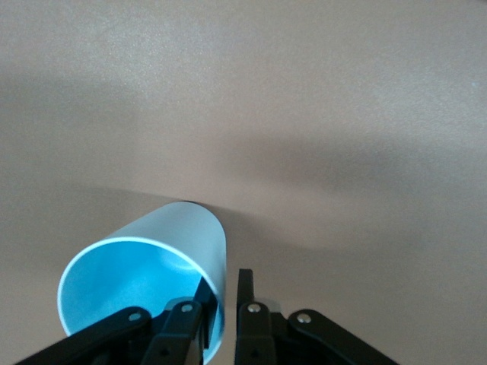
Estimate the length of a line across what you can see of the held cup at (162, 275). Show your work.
True span ≈ 6.9 cm
Opposite edges: (74, 257), (224, 288)
Span in the image = √((224 - 74)² + (288 - 257)²) = 153 px
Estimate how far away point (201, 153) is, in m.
0.197
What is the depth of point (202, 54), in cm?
18.1
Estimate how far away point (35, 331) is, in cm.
23.9
